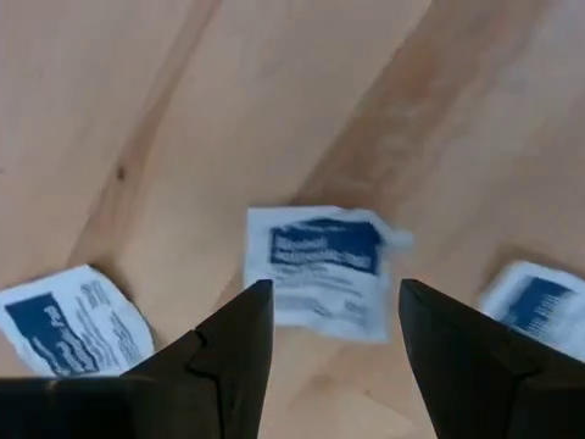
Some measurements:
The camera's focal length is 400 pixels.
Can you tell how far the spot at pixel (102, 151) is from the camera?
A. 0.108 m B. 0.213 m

A

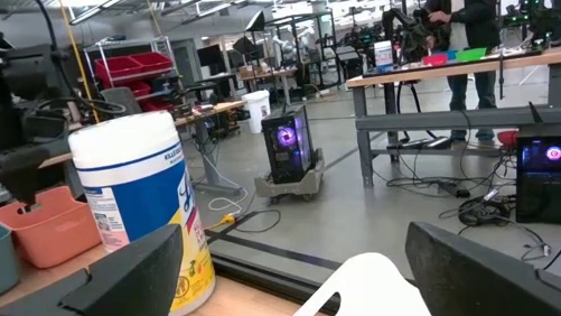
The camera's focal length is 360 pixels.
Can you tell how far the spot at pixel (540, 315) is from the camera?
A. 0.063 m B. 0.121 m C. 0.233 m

A

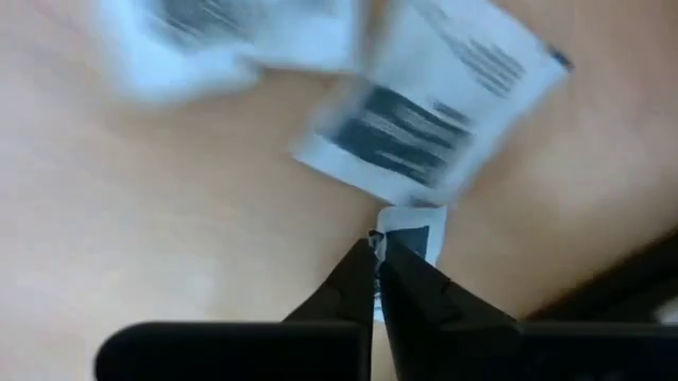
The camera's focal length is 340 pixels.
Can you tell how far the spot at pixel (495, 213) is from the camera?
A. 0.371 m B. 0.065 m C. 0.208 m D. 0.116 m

D

